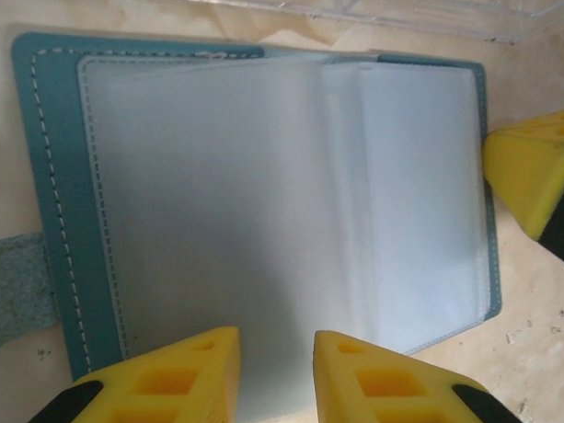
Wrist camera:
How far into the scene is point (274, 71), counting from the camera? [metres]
0.11 m

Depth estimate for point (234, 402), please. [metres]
0.09 m

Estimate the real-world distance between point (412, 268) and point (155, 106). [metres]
0.10 m

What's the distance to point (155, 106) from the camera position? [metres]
0.09 m

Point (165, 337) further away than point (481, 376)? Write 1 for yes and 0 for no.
0

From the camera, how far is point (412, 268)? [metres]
0.13 m

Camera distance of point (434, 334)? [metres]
0.14 m

